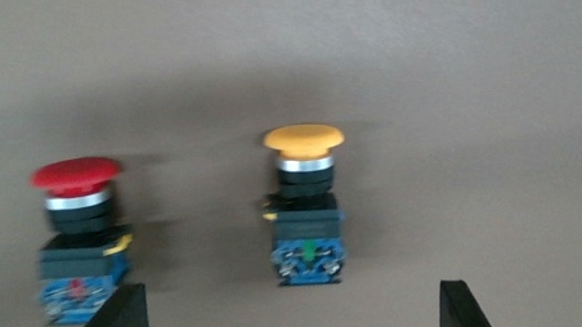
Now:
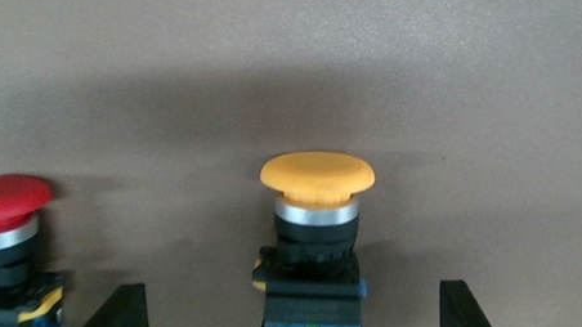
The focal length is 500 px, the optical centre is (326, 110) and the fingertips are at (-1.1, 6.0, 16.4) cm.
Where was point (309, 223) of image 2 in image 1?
[300, 170]
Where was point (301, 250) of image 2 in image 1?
[297, 189]
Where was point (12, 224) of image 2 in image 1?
[93, 190]
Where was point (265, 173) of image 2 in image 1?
[267, 139]
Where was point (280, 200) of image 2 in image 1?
[279, 157]
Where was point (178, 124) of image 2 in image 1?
[202, 112]
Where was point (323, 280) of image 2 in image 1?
[313, 208]
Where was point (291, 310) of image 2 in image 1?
[292, 231]
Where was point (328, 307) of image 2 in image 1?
[318, 226]
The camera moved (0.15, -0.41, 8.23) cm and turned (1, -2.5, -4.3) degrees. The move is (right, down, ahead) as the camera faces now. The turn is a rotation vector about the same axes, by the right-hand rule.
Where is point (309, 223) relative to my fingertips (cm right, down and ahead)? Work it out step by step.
Match in image 1: (300, 170)
Lens distortion: small
Corrected for the turn = (300, 170) rotated by (-1, 2.5, 4.3) degrees = (317, 177)
Parallax in y = 177 - 223 = -46 px
Pixels from centre = 177 - 110 = 67 px
Depth = (focal length * move down - pixels from centre * move ahead) / parallax = (500 * (-0.41) - 67 * 8.23) / (-46) = (-205 - 551.41) / (-46) = -756.41 / (-46) = 16.4 cm
Right of the camera = (x - centre x) * depth / focal length = (309 - 326) * 16.4 / 500 = -0.6 cm
Down from the camera = (y - centre y) * depth / focal length = (223 - 110) * 16.4 / 500 = 3.7 cm
From the fingertips = (right, down, depth) - fingertips = (-0.6, 3.7, 16.4) - (-1.1, 6.0, 16.4) = (0.5, -2.3, 0.0) cm
Would the fingertips close on that exact spot? no
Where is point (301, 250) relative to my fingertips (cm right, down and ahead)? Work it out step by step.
Match in image 1: (297, 189)
Lens distortion: small
Corrected for the turn = (297, 189) rotated by (-1, 2.5, 4.3) degrees = (313, 196)
Parallax in y = 196 - 250 = -54 px
Pixels from centre = 196 - 110 = 86 px
Depth = (focal length * move down - pixels from centre * move ahead) / parallax = (500 * (-0.41) - 86 * 8.23) / (-54) = (-205 - 707.78) / (-54) = -912.78 / (-54) = 16.9 cm
Right of the camera = (x - centre x) * depth / focal length = (301 - 326) * 16.9 / 500 = -0.8 cm
Down from the camera = (y - centre y) * depth / focal length = (250 - 110) * 16.9 / 500 = 4.7 cm
From the fingertips = (right, down, depth) - fingertips = (-0.8, 4.7, 16.9) - (-1.1, 6.0, 16.4) = (0.3, -1.3, 0.5) cm
Would the fingertips close on that exact spot? maybe
